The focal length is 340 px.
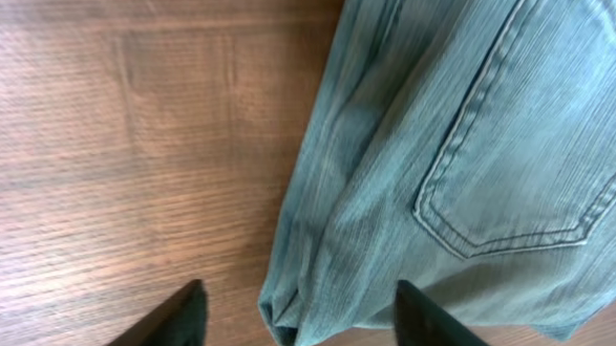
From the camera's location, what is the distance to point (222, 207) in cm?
14.5

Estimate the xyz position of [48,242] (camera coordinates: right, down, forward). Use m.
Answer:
(-0.098, 0.026, 0.125)

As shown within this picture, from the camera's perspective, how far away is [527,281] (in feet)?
0.601

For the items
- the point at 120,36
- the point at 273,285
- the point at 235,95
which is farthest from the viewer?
the point at 273,285

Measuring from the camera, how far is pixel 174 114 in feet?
0.408

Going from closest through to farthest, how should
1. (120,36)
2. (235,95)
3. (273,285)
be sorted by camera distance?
(120,36) < (235,95) < (273,285)

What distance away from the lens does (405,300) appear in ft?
0.275

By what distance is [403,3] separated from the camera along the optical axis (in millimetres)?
127

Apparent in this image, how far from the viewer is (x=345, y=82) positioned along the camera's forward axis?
135 mm

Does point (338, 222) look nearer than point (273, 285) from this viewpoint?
Yes

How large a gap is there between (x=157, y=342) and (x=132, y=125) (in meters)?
0.083

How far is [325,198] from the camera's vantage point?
142 millimetres

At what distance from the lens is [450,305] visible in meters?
0.181

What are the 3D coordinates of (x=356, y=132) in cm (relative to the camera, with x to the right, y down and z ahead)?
(1.9, -1.6, 13.4)

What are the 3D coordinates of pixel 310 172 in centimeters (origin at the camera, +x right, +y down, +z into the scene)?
(0.1, 0.0, 14.4)

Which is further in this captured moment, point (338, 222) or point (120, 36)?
point (338, 222)

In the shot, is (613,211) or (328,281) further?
(613,211)

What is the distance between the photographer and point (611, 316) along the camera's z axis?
0.346m

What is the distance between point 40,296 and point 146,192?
6.0 cm

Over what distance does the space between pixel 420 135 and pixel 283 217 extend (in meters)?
0.069

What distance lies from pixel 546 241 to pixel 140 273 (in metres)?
0.205

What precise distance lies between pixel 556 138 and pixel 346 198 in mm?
114
